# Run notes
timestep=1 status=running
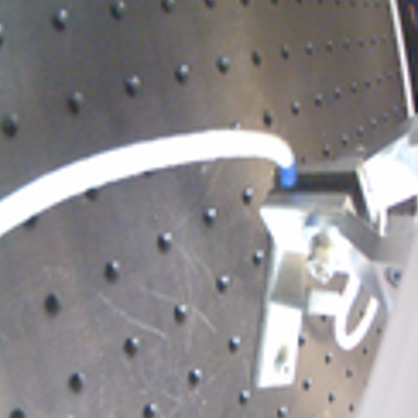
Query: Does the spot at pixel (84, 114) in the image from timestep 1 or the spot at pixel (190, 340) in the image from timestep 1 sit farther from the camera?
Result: The spot at pixel (190, 340) in the image from timestep 1.
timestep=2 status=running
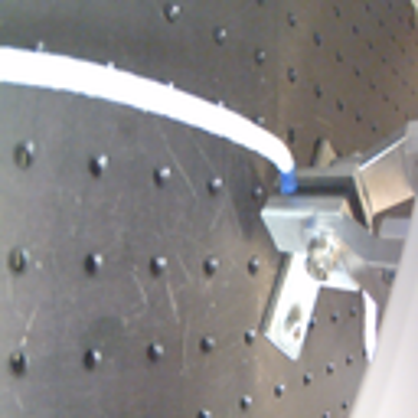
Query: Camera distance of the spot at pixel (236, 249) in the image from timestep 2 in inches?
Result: 5.8 inches.
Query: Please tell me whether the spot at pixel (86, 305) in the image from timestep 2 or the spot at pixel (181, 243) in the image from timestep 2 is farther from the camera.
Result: The spot at pixel (181, 243) in the image from timestep 2.
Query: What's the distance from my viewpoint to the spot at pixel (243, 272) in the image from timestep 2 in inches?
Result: 5.9 inches.
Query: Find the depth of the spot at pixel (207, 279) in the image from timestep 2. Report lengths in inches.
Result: 5.4 inches.
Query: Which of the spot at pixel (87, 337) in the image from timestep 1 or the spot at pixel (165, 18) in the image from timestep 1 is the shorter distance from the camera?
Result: The spot at pixel (87, 337) in the image from timestep 1.
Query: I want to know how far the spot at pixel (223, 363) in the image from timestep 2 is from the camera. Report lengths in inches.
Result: 5.6 inches.
